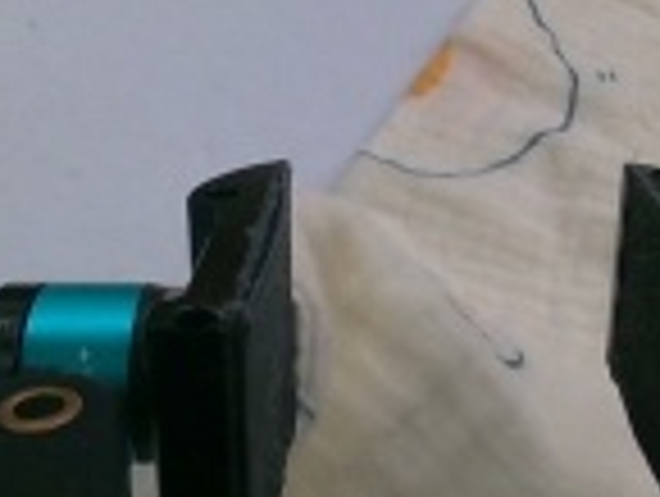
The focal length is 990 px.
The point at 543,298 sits 18.3 centimetres from the camera.
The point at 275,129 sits 20.0 centimetres from the camera.
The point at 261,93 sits 20.5 centimetres from the camera.
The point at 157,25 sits 21.4 centimetres from the camera.
